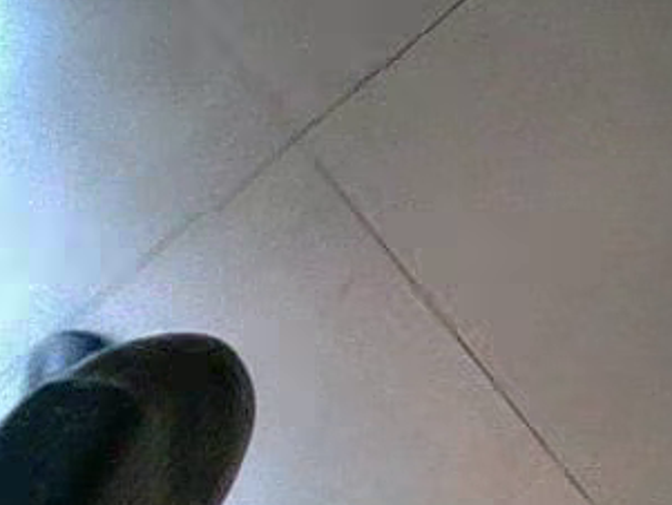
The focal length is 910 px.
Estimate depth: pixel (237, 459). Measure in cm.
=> 10.3 centimetres
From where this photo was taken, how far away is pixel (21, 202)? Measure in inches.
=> 27.4 inches
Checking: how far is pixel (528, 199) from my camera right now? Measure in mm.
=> 616 millimetres
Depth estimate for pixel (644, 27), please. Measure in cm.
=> 61.3 centimetres
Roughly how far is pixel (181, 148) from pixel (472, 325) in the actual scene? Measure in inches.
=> 9.6 inches
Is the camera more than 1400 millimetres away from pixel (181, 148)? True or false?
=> false
